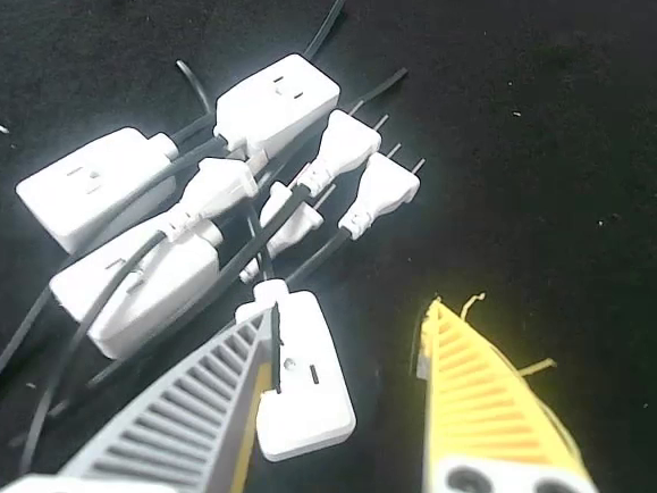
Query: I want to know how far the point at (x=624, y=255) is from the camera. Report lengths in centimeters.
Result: 22.4 cm.
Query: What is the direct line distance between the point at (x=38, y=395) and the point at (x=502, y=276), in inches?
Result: 7.0 in.
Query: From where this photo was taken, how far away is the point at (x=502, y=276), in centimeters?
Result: 21.4 cm.
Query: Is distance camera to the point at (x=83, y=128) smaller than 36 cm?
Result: Yes.
